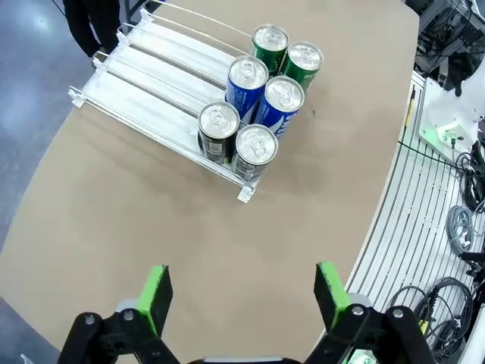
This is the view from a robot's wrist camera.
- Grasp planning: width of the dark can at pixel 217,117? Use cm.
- approximately 4.5 centimetres
